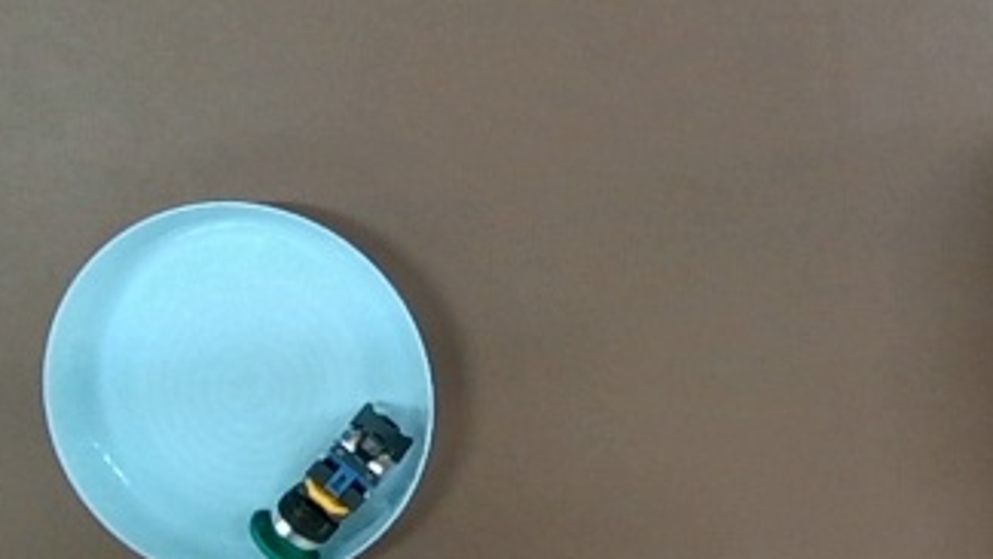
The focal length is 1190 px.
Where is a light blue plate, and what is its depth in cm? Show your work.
Pixel: (224, 334)
Opposite edges: (44, 394), (432, 394)
Size in the image = 432 - 44 = 388 px
Physical size ≈ 18.6 cm
Depth = focal length * physical size / size in the image = 1190 * 18.6 / 388 = 57.0 cm
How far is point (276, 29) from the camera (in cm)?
54.4
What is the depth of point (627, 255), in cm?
55.4
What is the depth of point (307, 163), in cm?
55.3
